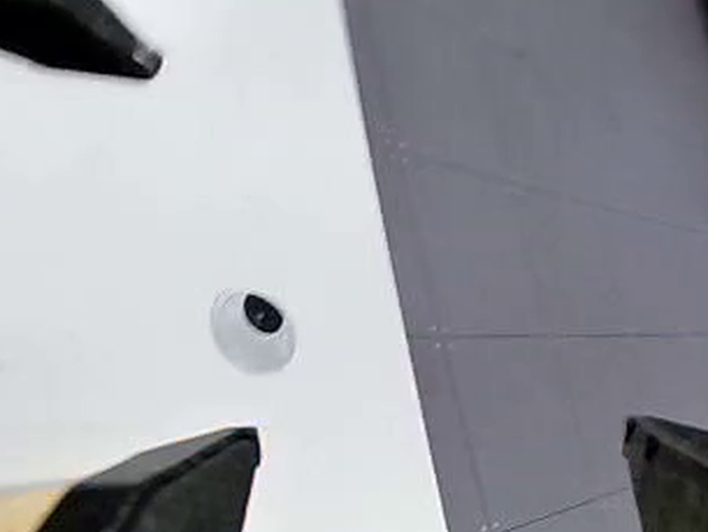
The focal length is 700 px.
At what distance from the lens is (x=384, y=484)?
17.89 inches

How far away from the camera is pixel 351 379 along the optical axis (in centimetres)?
47.2

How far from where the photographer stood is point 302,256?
1.602 ft

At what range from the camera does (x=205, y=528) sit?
0.09 m
